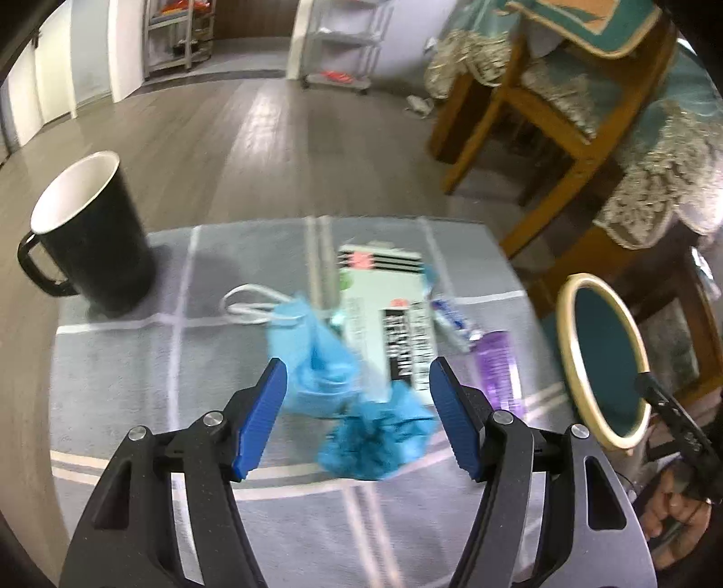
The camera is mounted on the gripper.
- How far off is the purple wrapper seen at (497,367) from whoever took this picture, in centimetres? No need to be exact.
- 20 cm.
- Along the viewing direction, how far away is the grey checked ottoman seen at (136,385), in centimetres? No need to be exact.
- 15 cm or so.
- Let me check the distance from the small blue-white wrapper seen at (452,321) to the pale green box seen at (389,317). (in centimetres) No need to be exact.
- roughly 7 cm
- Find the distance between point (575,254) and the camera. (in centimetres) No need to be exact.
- Looks like 43 cm.
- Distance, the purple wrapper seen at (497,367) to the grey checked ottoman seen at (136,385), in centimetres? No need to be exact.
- My estimate is 29 cm.
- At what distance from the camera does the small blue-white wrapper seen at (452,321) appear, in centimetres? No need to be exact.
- About 24 cm.
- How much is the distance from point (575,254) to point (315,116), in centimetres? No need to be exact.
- 98 cm or so.
